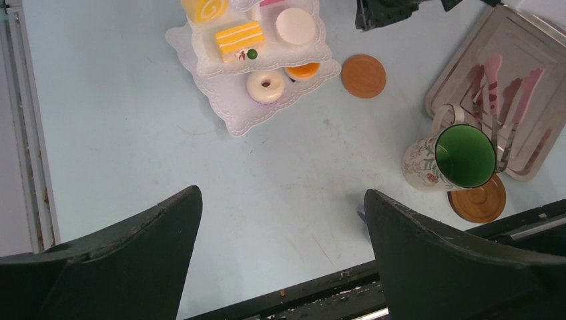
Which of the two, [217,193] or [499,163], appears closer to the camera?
[217,193]

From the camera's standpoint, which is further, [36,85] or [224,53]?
[36,85]

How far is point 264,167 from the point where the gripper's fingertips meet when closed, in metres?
0.376

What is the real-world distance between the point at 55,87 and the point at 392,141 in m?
0.634

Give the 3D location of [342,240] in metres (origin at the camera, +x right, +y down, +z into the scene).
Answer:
(0.102, 0.143, 0.515)

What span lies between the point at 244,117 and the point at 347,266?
1.065 feet

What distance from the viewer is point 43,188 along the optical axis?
50.2 centimetres

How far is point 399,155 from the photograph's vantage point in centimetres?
54.9

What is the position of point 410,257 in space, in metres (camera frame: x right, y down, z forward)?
(0.043, 0.033, 0.098)

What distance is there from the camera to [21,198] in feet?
1.679

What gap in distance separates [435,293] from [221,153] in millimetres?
469

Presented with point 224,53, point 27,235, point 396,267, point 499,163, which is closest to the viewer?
point 396,267

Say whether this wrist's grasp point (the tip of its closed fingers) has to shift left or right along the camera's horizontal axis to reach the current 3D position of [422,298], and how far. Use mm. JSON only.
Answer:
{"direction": "right", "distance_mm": 46}

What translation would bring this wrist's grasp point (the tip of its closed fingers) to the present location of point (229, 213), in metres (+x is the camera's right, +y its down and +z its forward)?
(-0.095, 0.076, 0.356)

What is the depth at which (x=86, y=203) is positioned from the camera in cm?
49.0

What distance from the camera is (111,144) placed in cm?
50.8

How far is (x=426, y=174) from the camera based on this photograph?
46.9cm

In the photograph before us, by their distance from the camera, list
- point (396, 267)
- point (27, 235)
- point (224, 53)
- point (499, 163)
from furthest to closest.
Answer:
point (499, 163) → point (27, 235) → point (224, 53) → point (396, 267)

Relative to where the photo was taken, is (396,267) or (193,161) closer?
(396,267)

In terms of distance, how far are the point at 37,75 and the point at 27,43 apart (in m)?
0.070

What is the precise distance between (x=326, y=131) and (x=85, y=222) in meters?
0.452

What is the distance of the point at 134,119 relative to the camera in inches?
20.41

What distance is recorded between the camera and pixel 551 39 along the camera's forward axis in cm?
61.8

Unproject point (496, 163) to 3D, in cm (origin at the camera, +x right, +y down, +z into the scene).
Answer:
(33.0, 0.5, 44.5)

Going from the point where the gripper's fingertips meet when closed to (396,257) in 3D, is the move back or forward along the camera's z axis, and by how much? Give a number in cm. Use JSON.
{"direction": "back", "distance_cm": 4.0}

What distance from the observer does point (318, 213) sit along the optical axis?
1.702 ft

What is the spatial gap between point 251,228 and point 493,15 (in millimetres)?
679
